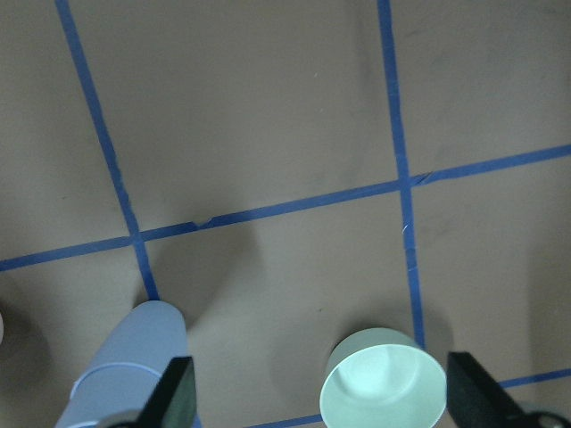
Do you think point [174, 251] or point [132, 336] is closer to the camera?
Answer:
Looks like point [132, 336].
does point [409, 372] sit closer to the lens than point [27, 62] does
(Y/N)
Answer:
N
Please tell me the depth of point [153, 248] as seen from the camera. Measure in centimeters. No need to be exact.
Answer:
Roughly 38cm.
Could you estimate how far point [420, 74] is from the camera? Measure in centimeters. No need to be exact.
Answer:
Roughly 34cm from the viewpoint.
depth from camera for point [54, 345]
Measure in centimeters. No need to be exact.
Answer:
41cm or so.
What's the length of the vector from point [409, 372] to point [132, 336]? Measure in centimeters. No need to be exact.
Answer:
I'd say 28cm.
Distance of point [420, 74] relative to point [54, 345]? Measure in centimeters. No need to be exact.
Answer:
I get 43cm.
